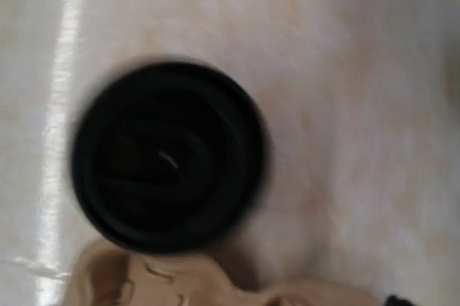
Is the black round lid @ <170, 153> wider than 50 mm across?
Yes.

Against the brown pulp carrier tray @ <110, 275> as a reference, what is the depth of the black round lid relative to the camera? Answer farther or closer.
Closer.

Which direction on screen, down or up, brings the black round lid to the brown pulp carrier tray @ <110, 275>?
Down.

